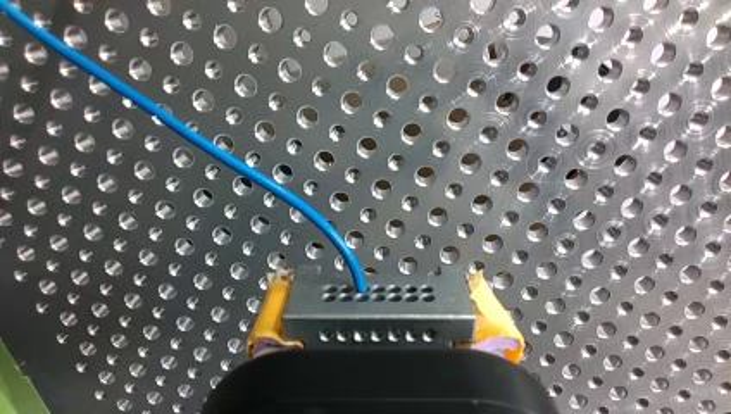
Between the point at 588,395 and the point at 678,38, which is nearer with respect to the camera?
the point at 678,38

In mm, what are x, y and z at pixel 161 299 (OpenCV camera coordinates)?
(-105, 39, 265)

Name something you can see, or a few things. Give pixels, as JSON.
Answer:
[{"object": "grey connector", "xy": [380, 328]}, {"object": "blue cable", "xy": [214, 150]}]

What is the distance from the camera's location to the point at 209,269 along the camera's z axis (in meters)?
0.255

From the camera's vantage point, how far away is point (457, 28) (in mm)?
202

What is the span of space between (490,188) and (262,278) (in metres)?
0.117

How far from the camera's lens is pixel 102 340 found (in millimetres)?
278

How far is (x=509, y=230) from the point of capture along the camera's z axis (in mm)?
234

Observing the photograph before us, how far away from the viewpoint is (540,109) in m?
0.212

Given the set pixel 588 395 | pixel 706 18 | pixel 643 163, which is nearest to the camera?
pixel 706 18

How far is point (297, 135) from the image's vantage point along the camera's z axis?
224 millimetres

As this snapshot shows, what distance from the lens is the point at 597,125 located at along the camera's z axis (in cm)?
21.3

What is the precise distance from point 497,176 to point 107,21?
0.175 m

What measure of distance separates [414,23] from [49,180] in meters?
0.181

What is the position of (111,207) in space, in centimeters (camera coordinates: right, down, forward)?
(-12.1, -0.6, 24.6)

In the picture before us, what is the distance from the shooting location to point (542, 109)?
0.212 meters

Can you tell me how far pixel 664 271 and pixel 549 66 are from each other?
0.359ft

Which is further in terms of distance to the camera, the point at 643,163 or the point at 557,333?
the point at 557,333
